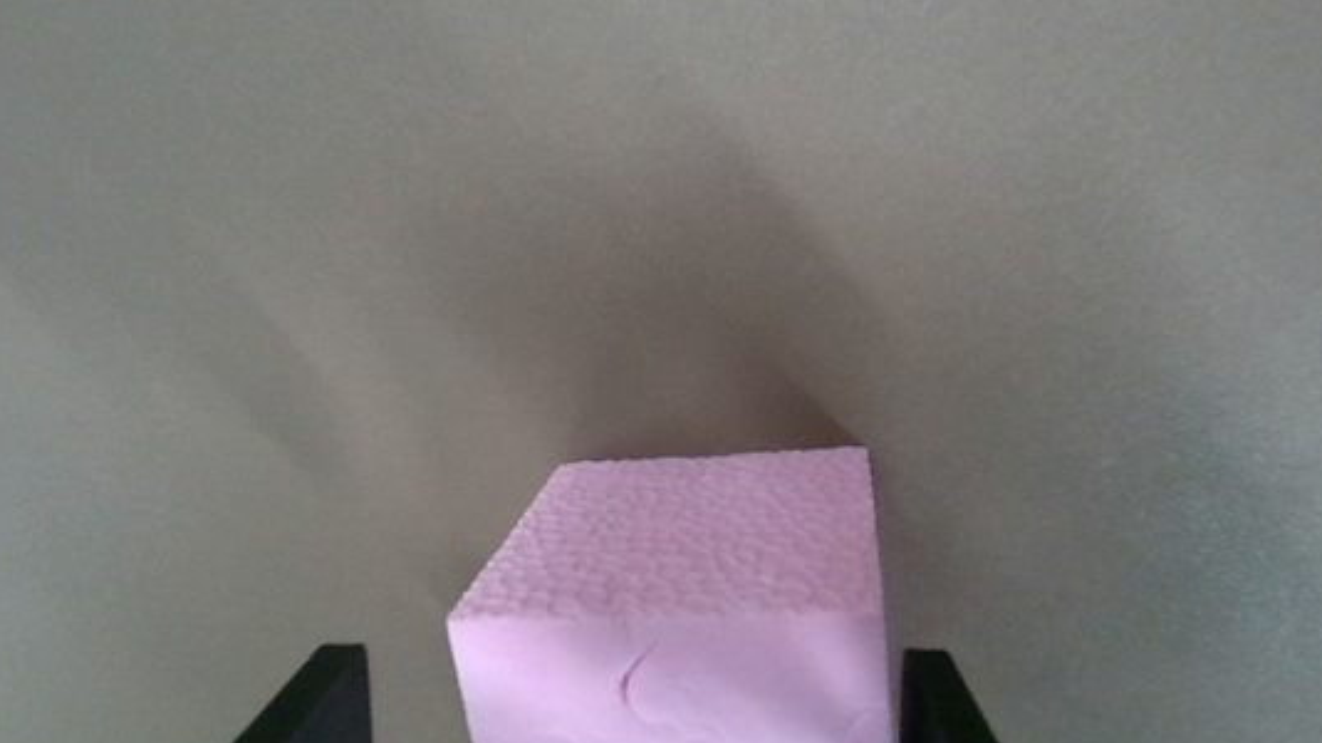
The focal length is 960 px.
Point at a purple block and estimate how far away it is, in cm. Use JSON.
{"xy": [667, 642], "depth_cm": 12.6}
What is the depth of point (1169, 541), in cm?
17.2
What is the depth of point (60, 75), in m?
0.179
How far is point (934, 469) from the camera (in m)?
0.175
